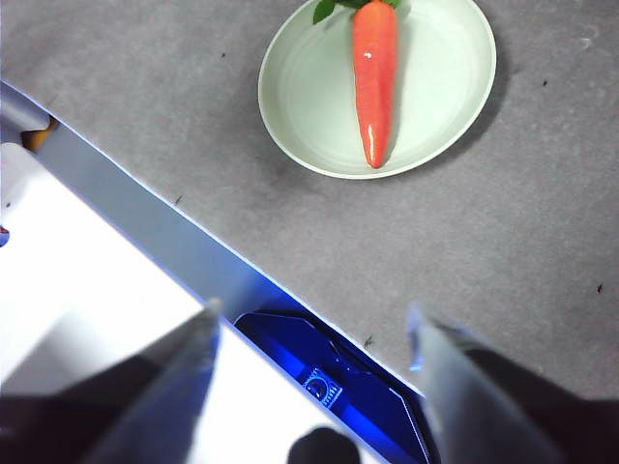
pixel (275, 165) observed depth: 39.0 cm
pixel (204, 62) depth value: 44.5 cm
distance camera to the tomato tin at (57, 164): not visible
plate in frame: yes
